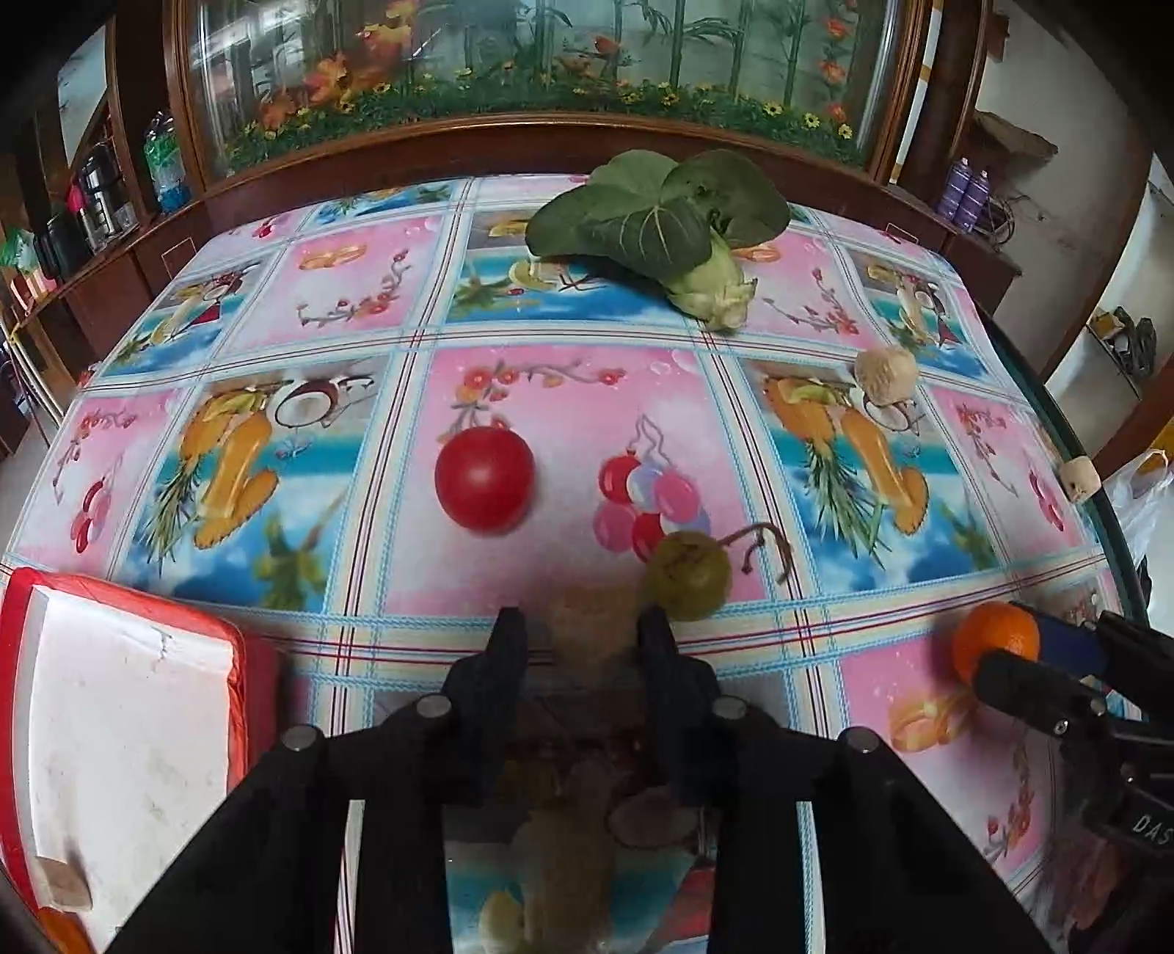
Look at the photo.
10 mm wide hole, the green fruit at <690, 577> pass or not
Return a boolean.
False
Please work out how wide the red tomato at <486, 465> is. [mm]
29 mm.
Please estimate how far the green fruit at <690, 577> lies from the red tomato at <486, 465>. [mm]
66 mm.
